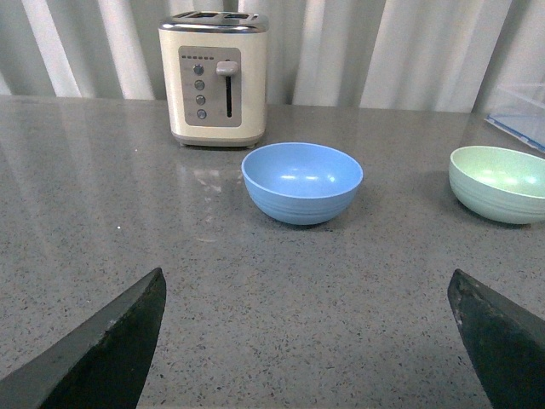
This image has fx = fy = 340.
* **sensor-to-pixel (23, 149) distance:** 525 mm
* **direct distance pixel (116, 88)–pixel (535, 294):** 840 mm
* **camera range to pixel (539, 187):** 418 mm
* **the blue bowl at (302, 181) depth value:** 442 mm
